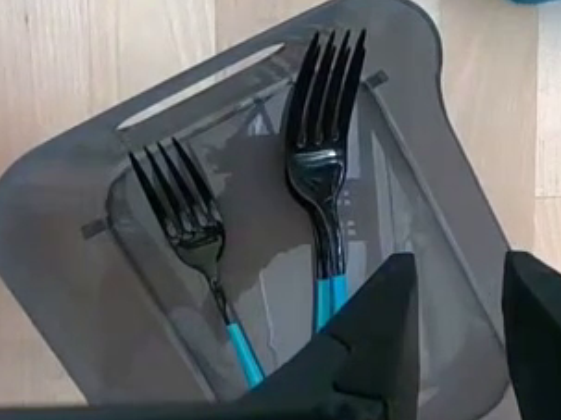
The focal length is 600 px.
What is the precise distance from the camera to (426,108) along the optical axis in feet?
0.84

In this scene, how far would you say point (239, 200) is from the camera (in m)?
0.26

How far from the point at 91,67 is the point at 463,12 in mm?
157

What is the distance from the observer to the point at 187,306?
0.26m

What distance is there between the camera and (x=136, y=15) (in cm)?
25.1

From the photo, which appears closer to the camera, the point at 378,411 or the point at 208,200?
the point at 378,411

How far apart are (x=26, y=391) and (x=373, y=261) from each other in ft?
0.48

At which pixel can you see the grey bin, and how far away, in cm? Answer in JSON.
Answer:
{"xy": [252, 211], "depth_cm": 25.7}

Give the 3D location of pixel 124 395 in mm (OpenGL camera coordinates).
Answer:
(-61, -75, -264)

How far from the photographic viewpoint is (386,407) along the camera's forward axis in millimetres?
62

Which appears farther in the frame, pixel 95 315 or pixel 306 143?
pixel 95 315

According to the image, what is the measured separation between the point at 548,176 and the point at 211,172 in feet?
0.50

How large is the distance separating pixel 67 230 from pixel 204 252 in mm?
53

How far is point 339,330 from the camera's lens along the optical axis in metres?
0.08

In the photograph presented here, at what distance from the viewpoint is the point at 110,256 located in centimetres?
25.9

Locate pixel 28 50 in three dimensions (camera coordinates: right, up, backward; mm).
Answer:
(-95, 62, -251)

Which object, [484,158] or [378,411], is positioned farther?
[484,158]

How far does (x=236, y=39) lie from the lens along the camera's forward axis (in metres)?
0.25
